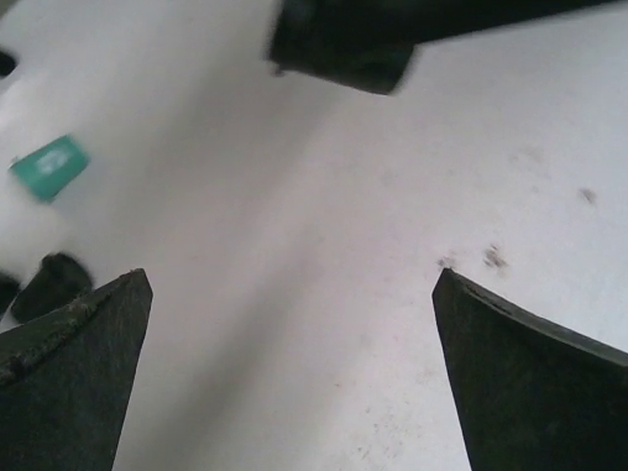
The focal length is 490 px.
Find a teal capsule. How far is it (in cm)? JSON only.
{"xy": [46, 172], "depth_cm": 30.7}
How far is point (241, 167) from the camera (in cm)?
31.5
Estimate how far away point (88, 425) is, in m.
0.102
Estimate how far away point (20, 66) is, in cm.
38.0
